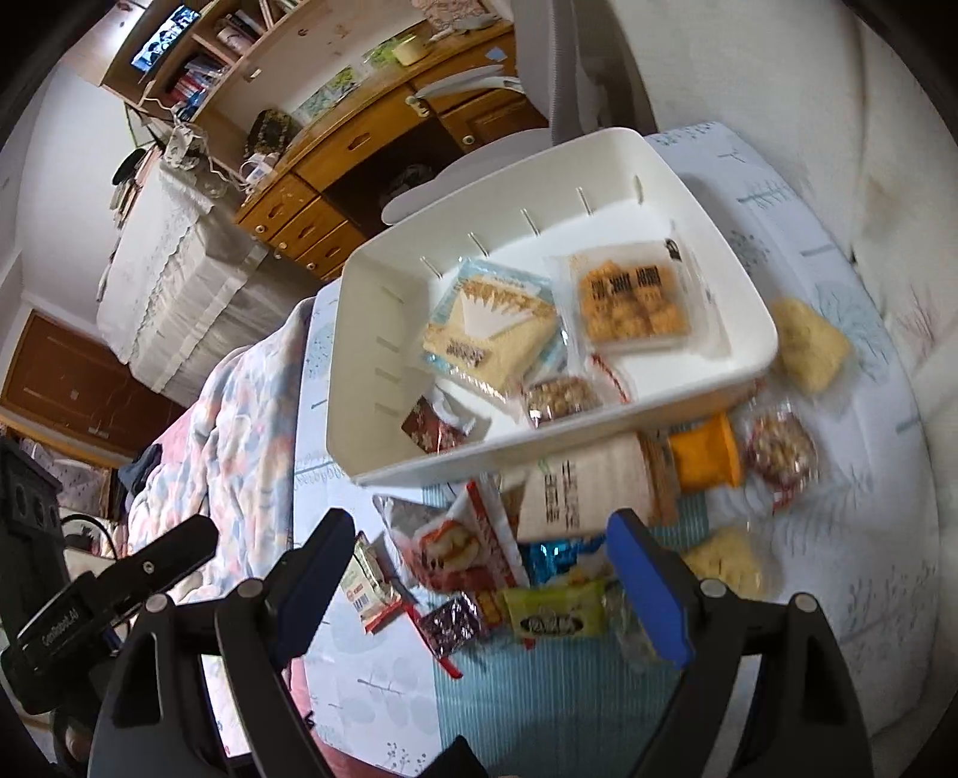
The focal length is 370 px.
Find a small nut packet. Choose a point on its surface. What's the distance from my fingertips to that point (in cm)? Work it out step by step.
Where the fingertips would meet: at (483, 513), depth ~ 12.9 cm
Small nut packet: at (560, 398), depth ~ 23.8 cm
Forward = object depth - fingertip depth = 23.8 - 12.9 = 10.9 cm
Right of the fingertips ~ 5.2 cm
Down from the fingertips ~ -4.6 cm
Straight-line distance = sqrt(forward**2 + right**2 + down**2) = sqrt(10.9**2 + 5.2**2 + (-4.6)**2) = 12.9 cm
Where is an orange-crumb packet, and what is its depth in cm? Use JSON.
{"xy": [635, 300], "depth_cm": 22.5}
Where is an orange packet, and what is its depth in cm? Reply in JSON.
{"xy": [707, 458], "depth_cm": 19.4}
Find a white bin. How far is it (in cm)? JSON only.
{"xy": [384, 336], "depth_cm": 36.0}
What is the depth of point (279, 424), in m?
0.641
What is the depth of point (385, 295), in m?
0.380
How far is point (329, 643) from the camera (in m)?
0.315
